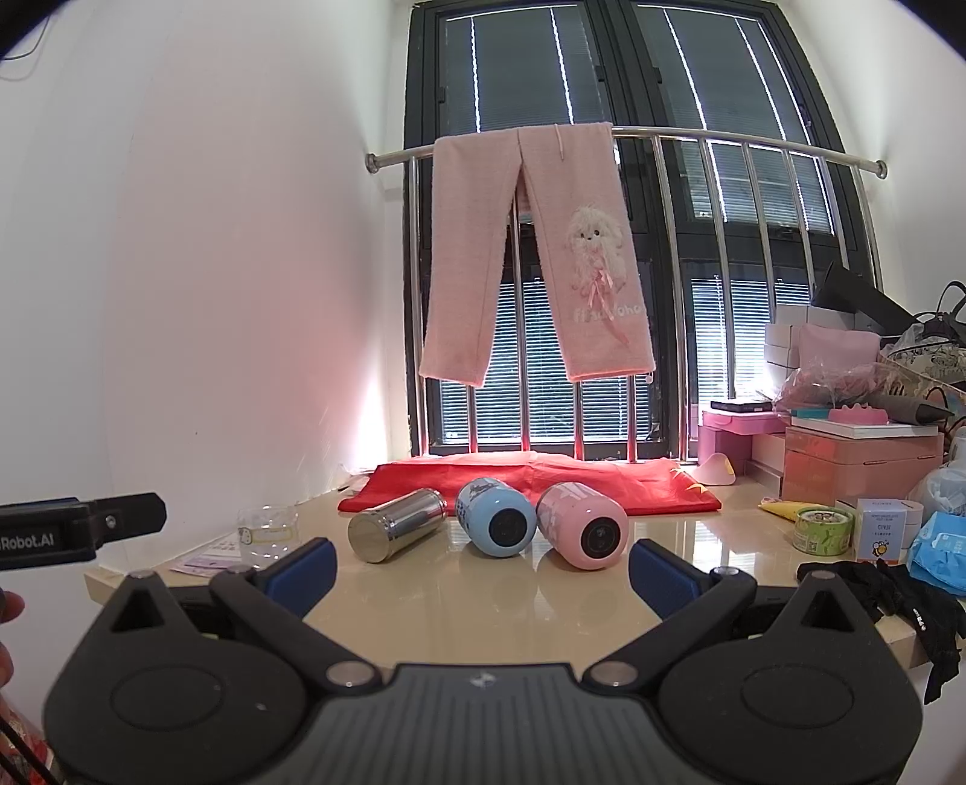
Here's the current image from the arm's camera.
A list of the two items meant to run from right to left was accidentally written left to right. Which item heads that mistaken list, the steel cup at 396,524 or the pink cup at 584,533?
The steel cup
To help someone find the steel cup at 396,524, should I tell them to look left of the pink cup at 584,533 in the image?
Yes
